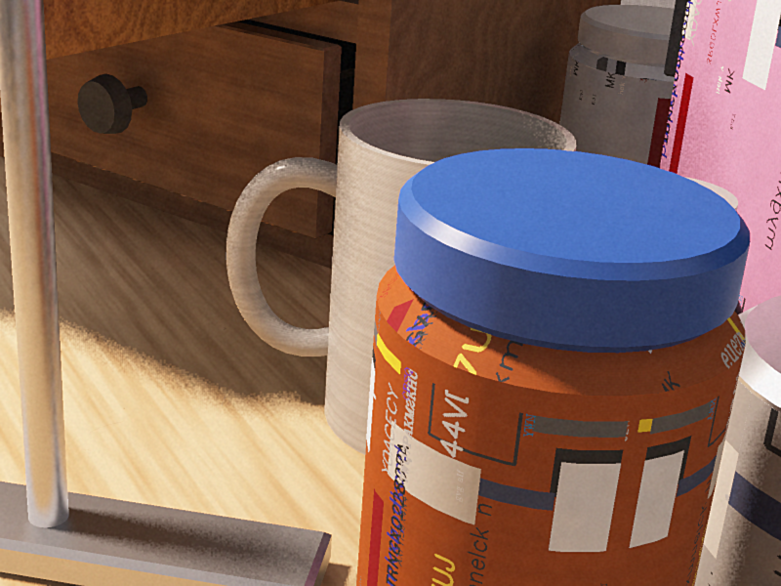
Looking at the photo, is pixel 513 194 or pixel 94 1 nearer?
pixel 513 194

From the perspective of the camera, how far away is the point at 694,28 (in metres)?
0.398

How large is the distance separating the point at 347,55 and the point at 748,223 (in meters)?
0.463

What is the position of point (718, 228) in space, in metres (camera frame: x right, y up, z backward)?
(0.053, 0.011, -0.195)

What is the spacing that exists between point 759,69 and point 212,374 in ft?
0.731

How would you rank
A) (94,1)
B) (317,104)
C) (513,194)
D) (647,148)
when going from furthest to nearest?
(647,148) → (317,104) → (94,1) → (513,194)

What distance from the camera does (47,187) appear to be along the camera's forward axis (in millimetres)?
303

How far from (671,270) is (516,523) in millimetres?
48

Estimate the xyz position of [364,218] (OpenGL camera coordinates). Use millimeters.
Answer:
(-8, 24, -380)

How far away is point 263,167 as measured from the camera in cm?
54.2

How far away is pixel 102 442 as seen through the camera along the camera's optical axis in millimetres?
406

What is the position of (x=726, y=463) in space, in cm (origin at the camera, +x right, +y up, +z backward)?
(7.1, -3.6, -25.5)

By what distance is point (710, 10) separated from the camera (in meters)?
0.388

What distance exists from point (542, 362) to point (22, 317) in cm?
17.6

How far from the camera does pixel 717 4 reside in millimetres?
384

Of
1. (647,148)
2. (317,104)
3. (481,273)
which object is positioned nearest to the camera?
(481,273)

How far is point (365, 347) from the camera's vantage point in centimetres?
39.5

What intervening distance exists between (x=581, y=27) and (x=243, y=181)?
0.179 meters

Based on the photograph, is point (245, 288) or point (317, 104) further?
point (317, 104)

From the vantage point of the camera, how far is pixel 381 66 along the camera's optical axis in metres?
0.503

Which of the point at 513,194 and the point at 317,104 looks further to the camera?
the point at 317,104

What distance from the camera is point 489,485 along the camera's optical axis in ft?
0.631

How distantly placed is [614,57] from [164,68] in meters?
0.209
